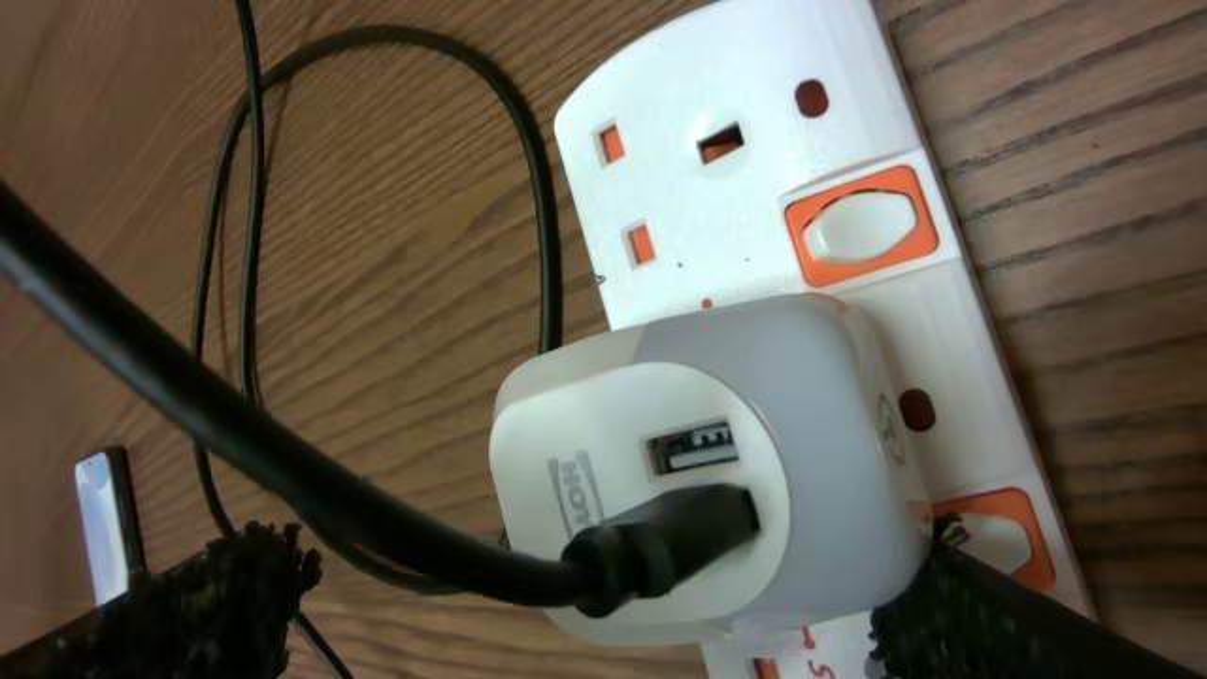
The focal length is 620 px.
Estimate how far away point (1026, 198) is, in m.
0.108
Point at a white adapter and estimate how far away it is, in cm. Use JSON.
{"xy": [793, 395], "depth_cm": 7.7}
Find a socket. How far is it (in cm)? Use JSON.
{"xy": [757, 114], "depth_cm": 10.8}
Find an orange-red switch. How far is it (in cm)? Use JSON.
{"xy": [866, 225], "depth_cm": 10.1}
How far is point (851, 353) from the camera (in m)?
0.079
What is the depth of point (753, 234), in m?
0.110
